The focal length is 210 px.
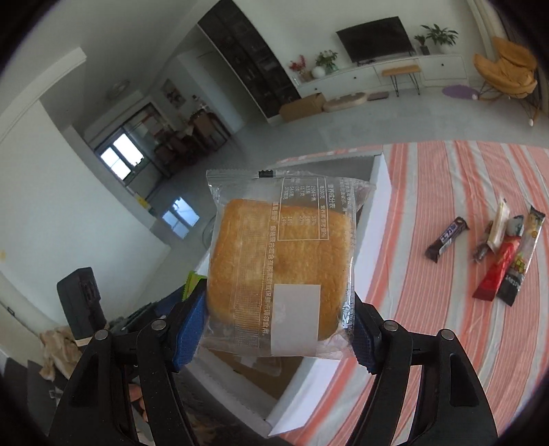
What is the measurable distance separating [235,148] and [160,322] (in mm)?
3546

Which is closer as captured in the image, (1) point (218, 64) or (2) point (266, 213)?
(2) point (266, 213)

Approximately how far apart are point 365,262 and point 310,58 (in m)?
3.018

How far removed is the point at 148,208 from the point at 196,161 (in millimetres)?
1443

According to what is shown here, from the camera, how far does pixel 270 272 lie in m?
0.097

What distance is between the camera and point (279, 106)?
2.927 metres

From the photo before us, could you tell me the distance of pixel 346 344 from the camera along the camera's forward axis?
3.32 inches

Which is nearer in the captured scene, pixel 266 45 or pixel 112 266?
pixel 112 266

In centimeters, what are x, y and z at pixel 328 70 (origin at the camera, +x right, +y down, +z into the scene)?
(75.6, -207.2, 216.3)

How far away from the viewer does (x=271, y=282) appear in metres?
0.095

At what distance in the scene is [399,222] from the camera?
33.9cm

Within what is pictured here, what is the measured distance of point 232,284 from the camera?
97 mm

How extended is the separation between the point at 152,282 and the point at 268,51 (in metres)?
3.264

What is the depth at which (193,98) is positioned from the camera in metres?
3.591

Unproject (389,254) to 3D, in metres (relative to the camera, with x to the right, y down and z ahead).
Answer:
(0.198, 0.046, 0.314)

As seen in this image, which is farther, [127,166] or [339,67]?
[127,166]

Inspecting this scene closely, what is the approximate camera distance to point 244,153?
286.5 cm
